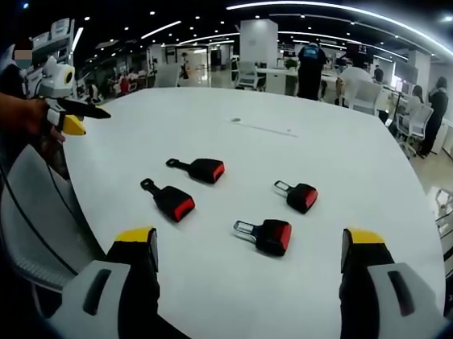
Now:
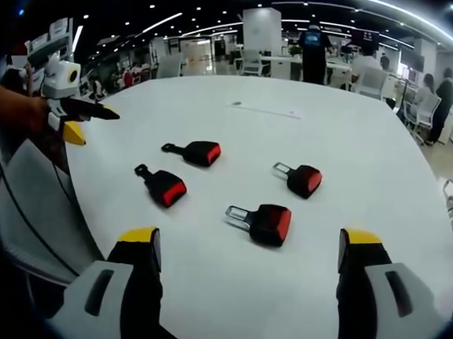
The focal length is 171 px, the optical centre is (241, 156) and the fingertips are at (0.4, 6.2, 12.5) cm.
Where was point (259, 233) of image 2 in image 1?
[265, 245]
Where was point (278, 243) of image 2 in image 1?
[282, 254]
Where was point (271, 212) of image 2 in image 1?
[275, 227]
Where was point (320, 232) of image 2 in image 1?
[318, 243]
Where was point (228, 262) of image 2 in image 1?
[238, 270]
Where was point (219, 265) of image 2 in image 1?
[230, 273]
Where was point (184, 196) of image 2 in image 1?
[193, 211]
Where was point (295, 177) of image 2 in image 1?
[294, 194]
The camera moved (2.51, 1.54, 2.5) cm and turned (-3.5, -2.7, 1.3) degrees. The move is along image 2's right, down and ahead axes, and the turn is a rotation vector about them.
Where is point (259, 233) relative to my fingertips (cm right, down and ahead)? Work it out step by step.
Same point in image 1: (265, 245)
Lens distortion: too large to triangulate
Estimated depth ≈ 20.3 cm
Right of the camera ≈ 2.3 cm
Down from the camera ≈ 9.8 cm
From the fingertips = (right, down, depth) - fingertips = (2.3, 9.8, 20.3) - (0.4, 6.2, 12.5) = (1.9, 3.6, 7.8) cm
Between the fingers? no
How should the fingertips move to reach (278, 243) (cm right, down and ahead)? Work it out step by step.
Same point in image 1: (282, 254)
Lens distortion: too large to triangulate
Estimated depth ≈ 19.6 cm
Right of the camera ≈ 4.8 cm
Down from the camera ≈ 11.2 cm
From the fingertips = (right, down, depth) - fingertips = (4.8, 11.2, 19.6) - (0.4, 6.2, 12.5) = (4.4, 5.0, 7.1) cm
Between the fingers? no
